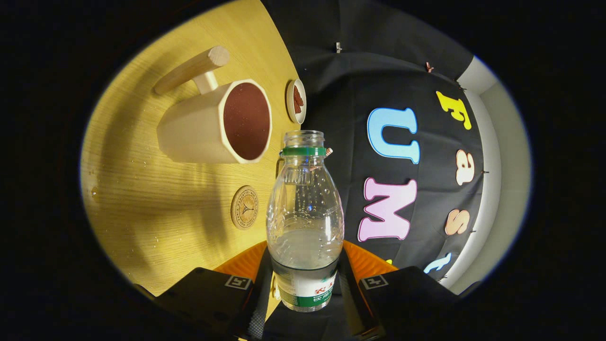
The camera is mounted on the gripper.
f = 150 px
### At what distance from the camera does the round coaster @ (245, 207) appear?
Around 11 inches.

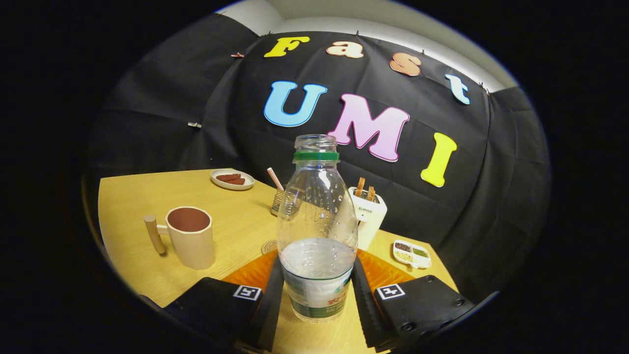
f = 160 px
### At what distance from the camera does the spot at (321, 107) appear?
Around 27 inches.

